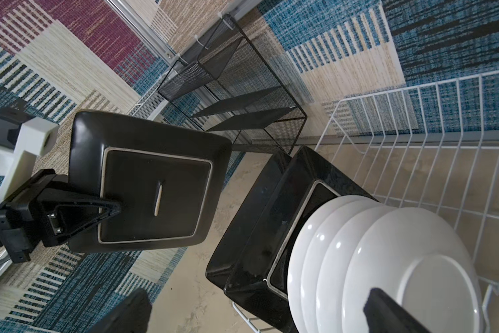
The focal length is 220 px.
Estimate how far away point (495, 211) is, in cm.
31.7
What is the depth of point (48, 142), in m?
0.24
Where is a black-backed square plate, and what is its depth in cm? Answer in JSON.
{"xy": [145, 164], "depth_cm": 29.1}
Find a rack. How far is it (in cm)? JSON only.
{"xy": [433, 143], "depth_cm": 43.4}
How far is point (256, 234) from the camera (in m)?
0.28
